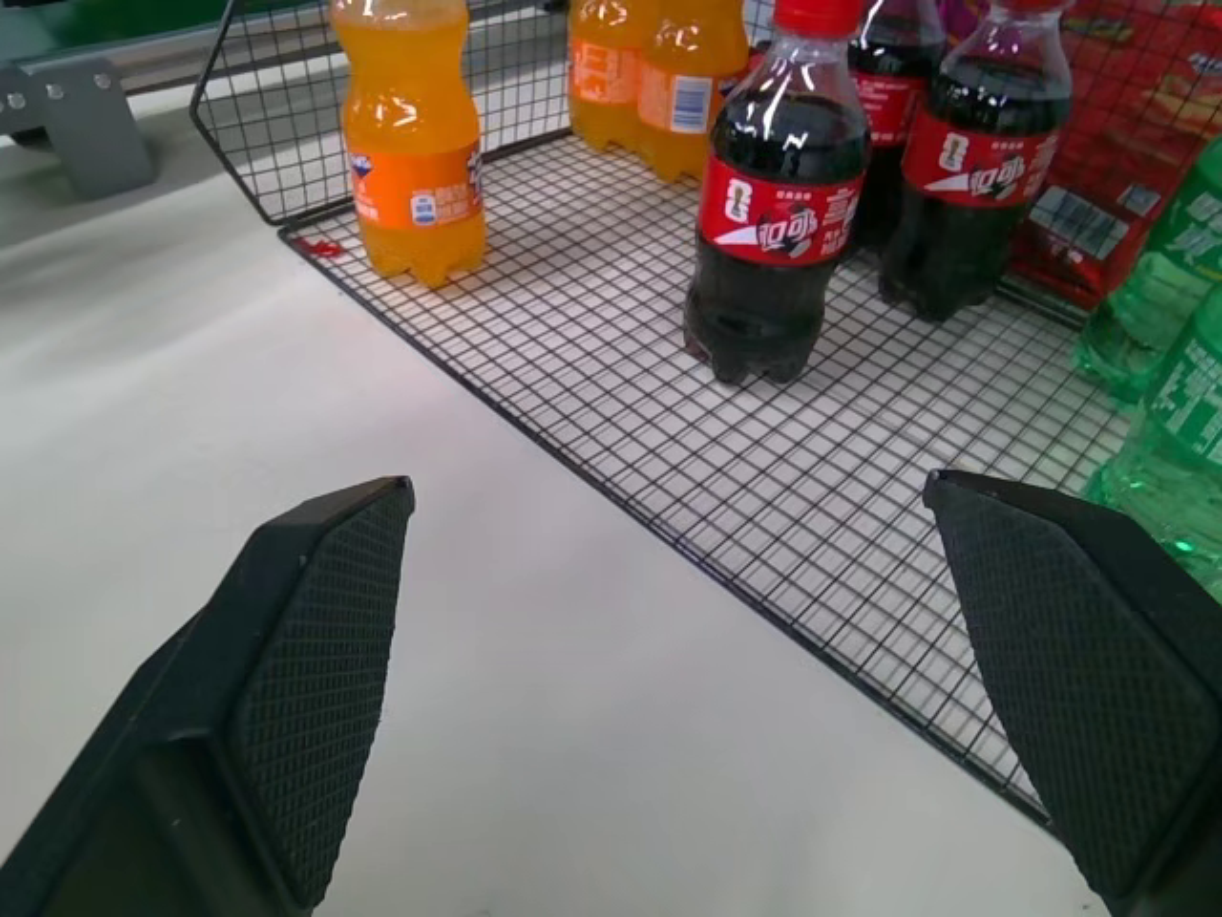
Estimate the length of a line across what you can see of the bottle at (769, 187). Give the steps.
Real size ~ 5.7 cm
Edge pixels: (705, 177), (856, 201)
Size in the image = sqrt((856 - 705)**2 + (201 - 177)**2) = 153 px
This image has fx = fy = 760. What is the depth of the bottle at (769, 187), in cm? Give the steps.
Distance from the camera = focal length * real size / size in the image = 760 * 5.7 / 153 = 28.3 cm
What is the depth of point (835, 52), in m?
0.257
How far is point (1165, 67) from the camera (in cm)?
35.1
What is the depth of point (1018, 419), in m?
0.332
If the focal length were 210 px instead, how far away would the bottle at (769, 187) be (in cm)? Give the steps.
Distance from the camera = focal length * real size / size in the image = 210 * 5.7 / 153 = 7.8 cm
